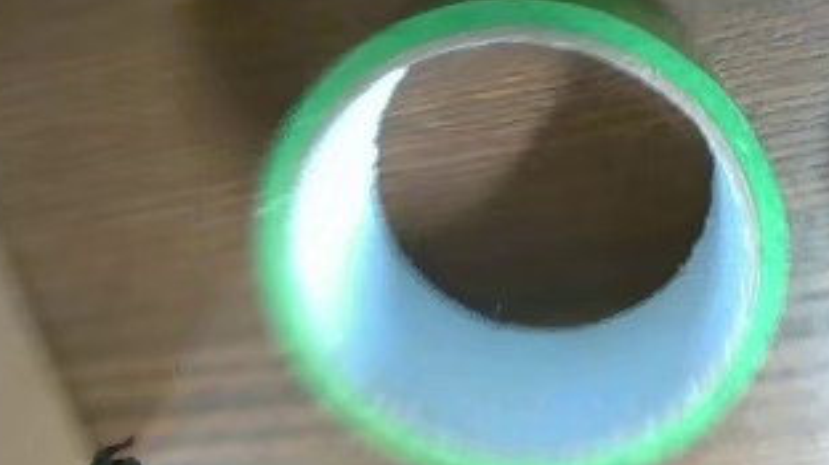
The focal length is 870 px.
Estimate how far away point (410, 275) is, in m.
0.20
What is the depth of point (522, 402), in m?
0.18
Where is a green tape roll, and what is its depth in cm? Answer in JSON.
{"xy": [503, 405], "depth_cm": 17.7}
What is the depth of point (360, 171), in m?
0.19
